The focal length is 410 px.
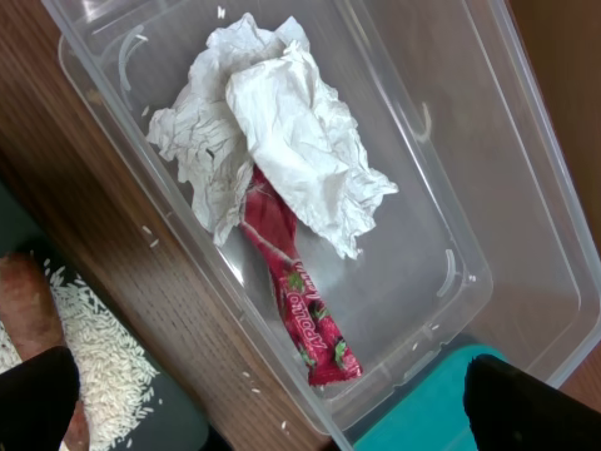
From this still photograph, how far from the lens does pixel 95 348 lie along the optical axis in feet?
0.77

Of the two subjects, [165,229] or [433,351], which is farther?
[433,351]

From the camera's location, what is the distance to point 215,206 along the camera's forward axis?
244 millimetres

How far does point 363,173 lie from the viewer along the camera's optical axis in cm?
27.5

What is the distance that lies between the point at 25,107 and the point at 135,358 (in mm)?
158

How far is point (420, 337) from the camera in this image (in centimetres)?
33.3

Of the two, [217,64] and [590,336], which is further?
[590,336]

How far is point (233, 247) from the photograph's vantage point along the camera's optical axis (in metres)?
0.26

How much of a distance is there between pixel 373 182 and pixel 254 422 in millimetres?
187

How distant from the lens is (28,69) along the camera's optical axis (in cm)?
21.1

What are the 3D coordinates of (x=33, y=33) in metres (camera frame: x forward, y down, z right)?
(0.211, -0.105, -0.145)

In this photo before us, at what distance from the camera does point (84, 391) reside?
0.23 m

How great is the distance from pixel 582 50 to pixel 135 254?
372mm

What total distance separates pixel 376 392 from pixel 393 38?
0.26 meters

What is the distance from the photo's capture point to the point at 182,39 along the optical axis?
0.24 meters

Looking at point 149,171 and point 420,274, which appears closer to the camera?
point 149,171

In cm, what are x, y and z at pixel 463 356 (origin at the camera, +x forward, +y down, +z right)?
(34.7, 11.0, 13.6)
